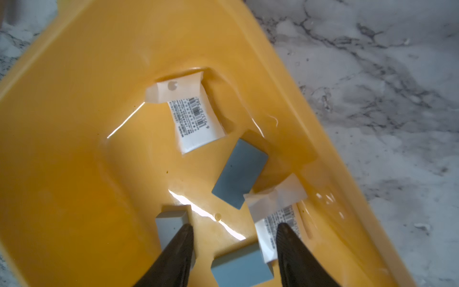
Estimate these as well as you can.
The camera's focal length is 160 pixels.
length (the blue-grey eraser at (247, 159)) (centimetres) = 4
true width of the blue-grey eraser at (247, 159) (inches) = 1
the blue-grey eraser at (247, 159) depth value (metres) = 0.12
